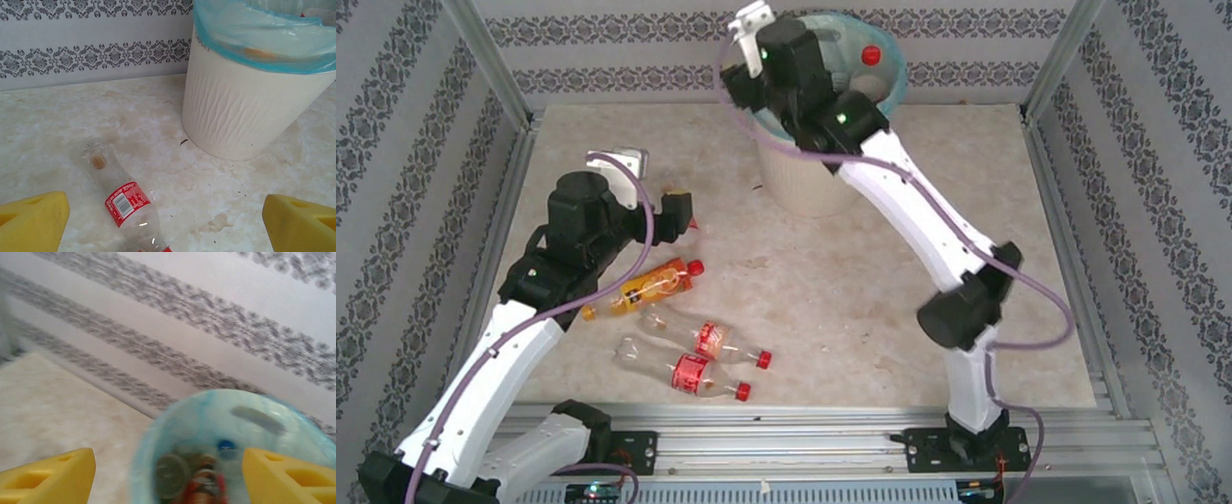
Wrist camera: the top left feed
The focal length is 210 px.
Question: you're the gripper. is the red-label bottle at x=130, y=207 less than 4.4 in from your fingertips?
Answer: Nope.

